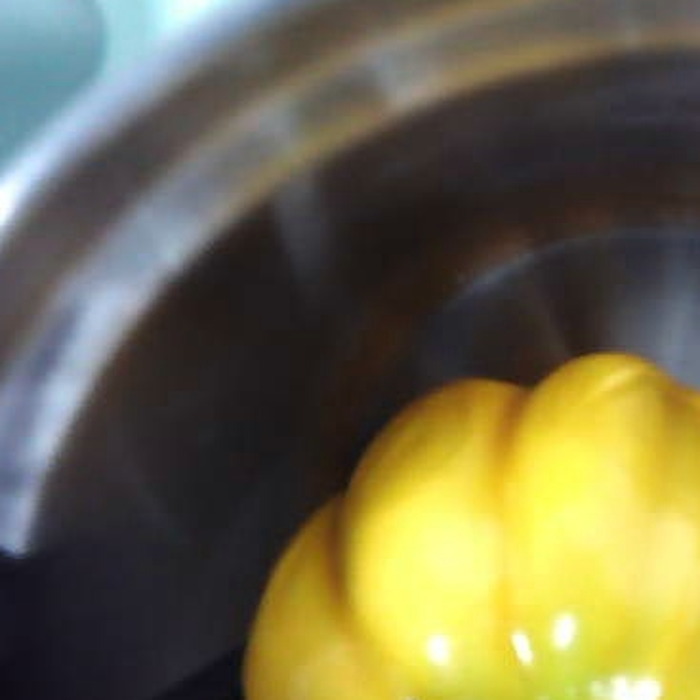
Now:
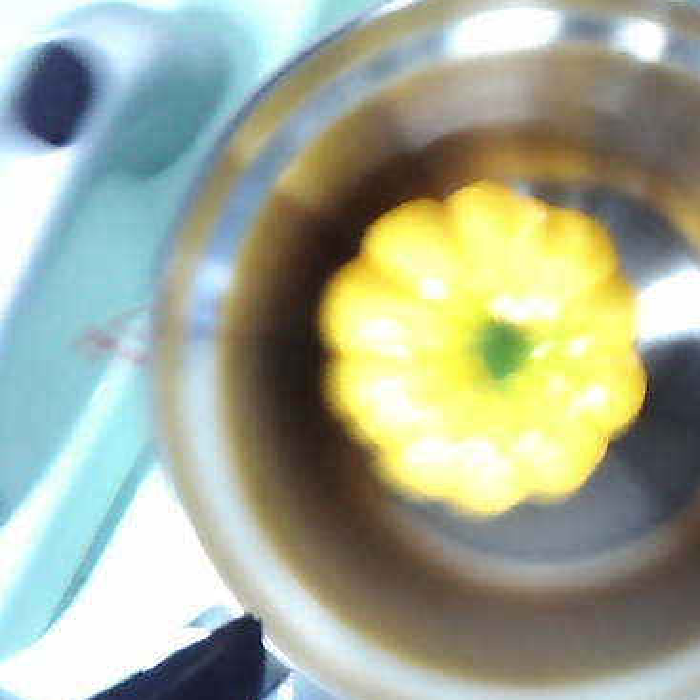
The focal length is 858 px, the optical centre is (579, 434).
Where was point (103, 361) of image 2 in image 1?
out of view
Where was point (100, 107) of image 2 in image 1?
out of view
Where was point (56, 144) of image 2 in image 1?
out of view
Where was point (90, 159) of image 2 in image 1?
out of view
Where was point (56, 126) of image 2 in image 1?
out of view
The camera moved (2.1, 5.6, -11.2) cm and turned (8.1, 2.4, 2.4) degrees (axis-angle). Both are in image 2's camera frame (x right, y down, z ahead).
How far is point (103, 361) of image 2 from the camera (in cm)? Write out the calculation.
Same point in image 1: out of view, so can't triangulate
Depth ≈ 22.7 cm
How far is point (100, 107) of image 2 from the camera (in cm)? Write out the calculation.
Same point in image 1: out of view, so can't triangulate
Depth ≈ 18.1 cm
